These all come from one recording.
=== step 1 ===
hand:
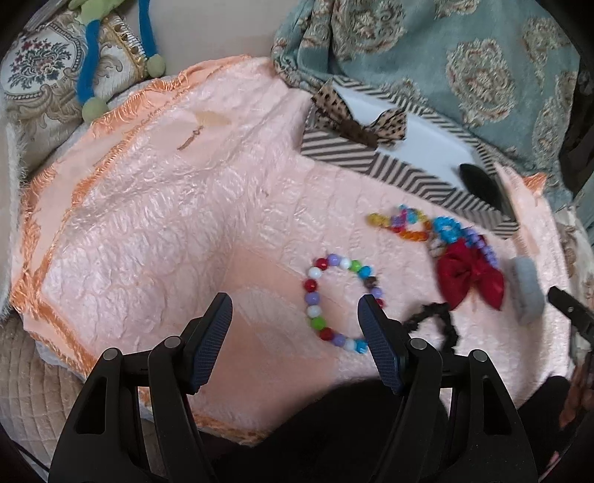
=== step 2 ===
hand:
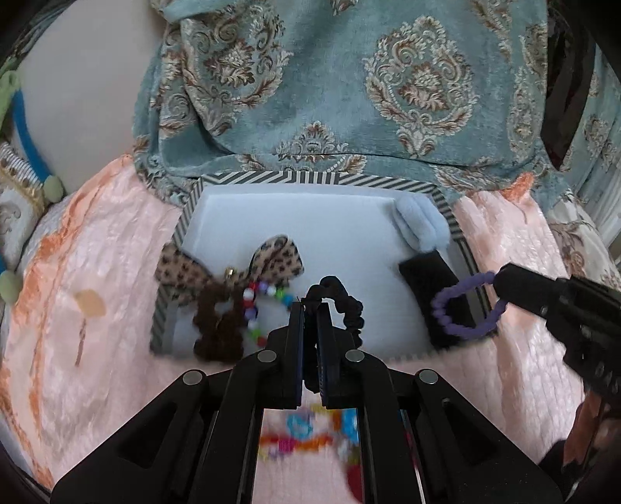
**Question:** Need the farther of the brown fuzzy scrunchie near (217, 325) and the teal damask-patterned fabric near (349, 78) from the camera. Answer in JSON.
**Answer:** {"answer": "teal damask-patterned fabric"}

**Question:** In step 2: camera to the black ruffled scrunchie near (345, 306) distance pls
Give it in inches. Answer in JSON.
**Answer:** {"answer_in": 5.2}

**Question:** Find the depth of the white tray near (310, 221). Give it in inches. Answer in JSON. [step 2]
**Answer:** {"answer_in": 11.4}

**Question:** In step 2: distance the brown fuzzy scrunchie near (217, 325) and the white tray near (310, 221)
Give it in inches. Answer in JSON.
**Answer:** {"answer_in": 6.4}

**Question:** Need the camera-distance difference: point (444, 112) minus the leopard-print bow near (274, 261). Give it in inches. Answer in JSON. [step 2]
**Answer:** {"answer_in": 3.3}

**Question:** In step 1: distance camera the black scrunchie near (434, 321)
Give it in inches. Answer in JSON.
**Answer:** {"answer_in": 6.2}

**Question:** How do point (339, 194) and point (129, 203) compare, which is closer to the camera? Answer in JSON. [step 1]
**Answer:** {"answer": "point (129, 203)"}

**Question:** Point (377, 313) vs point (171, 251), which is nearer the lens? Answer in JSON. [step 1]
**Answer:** {"answer": "point (377, 313)"}

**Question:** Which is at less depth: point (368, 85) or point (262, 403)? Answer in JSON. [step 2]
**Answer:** {"answer": "point (262, 403)"}

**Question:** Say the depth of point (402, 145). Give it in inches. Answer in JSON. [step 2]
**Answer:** {"answer_in": 13.2}

